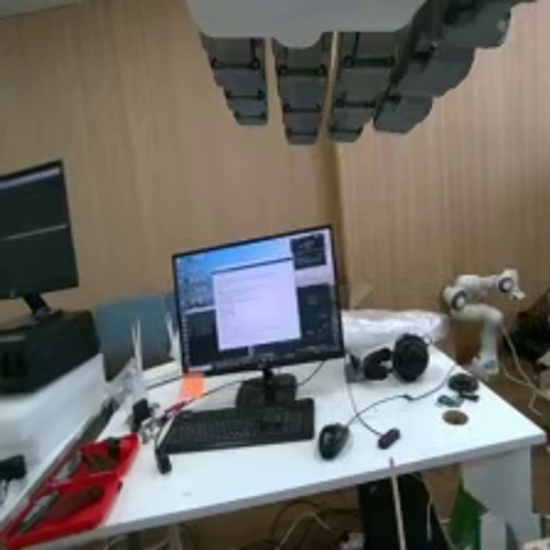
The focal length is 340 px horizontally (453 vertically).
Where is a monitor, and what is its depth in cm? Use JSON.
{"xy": [259, 300], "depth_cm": 110.1}
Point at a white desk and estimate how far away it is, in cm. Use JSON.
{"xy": [367, 423], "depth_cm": 90.0}
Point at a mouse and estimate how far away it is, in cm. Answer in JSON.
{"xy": [332, 440], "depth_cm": 81.1}
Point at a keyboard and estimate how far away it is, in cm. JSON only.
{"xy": [241, 426], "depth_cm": 96.3}
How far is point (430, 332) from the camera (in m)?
1.19
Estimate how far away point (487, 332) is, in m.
2.51
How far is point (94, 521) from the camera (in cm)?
72.4
